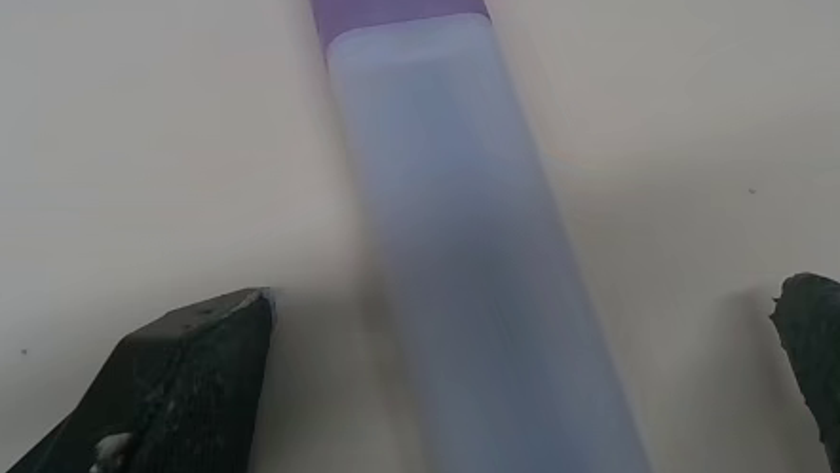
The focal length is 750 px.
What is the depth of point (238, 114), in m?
0.128
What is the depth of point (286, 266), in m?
0.114
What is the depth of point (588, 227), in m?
0.120
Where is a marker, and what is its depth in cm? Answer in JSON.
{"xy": [468, 297], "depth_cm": 9.7}
